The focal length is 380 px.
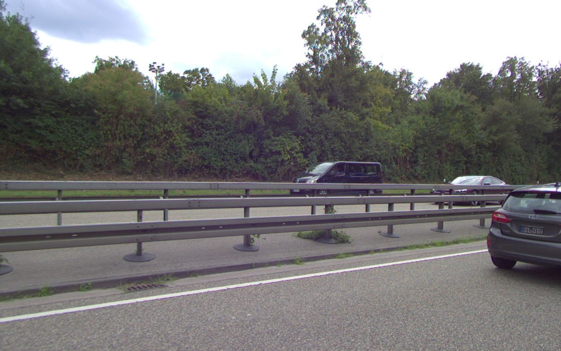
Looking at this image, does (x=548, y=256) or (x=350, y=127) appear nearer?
(x=548, y=256)

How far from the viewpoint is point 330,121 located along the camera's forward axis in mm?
30763

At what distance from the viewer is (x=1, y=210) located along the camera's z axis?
516 centimetres

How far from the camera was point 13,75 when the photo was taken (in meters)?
18.5

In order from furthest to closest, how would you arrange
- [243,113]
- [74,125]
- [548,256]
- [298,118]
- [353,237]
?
1. [298,118]
2. [243,113]
3. [74,125]
4. [353,237]
5. [548,256]

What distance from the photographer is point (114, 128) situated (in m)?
22.3

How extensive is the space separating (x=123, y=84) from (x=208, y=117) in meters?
5.84

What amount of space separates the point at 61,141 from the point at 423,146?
30263 millimetres

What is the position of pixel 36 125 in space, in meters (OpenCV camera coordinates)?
(-13.21, -2.58, 20.14)

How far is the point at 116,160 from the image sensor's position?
22609mm

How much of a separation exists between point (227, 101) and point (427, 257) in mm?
21779

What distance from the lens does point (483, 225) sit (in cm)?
528

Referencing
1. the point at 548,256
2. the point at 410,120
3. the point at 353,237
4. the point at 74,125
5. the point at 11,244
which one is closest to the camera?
the point at 548,256

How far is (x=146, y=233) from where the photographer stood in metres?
6.00

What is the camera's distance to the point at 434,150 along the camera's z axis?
41557 mm

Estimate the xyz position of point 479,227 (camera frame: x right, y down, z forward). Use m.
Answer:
(2.78, 0.70, 5.38)

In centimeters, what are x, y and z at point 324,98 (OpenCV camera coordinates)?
(354, -602, 3119)

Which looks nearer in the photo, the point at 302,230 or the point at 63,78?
the point at 302,230

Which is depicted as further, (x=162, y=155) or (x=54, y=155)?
(x=162, y=155)

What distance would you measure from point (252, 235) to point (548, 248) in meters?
5.00

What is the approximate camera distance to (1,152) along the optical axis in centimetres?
1971

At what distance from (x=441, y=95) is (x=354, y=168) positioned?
898 inches

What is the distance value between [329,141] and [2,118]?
2125 cm
